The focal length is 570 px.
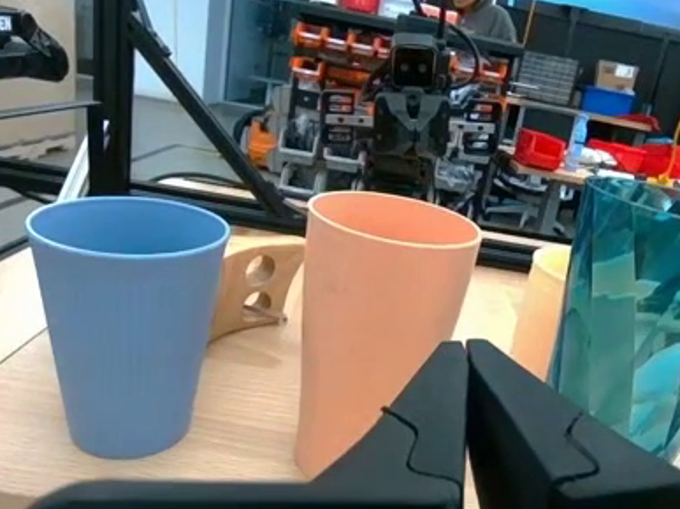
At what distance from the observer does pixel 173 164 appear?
3.783 meters

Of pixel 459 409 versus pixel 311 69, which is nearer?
pixel 459 409

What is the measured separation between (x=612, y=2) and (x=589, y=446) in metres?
5.149

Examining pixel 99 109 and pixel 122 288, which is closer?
pixel 122 288

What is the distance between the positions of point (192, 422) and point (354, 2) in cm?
224.4

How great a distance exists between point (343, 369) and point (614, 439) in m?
0.184

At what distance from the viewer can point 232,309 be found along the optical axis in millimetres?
388

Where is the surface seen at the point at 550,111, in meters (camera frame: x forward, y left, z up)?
(3.651, -1.399, 0.950)

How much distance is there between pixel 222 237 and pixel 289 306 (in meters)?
0.198

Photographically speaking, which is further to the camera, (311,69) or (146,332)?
(311,69)

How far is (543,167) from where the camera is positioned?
2.172m

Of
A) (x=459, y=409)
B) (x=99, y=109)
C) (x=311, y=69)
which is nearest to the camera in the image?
(x=459, y=409)

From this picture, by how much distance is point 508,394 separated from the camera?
77mm

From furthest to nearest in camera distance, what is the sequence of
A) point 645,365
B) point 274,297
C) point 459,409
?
point 274,297 > point 645,365 > point 459,409

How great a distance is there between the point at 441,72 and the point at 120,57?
382mm

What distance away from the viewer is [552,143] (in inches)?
86.16

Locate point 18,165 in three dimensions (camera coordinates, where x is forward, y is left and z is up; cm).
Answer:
(79.5, 41.7, 11.5)

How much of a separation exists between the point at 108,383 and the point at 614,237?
0.223 m

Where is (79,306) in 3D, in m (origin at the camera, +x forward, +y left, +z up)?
(0.239, 0.103, -0.021)

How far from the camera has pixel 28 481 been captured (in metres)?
0.254

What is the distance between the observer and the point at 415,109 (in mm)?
552

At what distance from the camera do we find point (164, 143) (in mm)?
3999

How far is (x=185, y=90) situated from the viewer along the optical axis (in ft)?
2.340
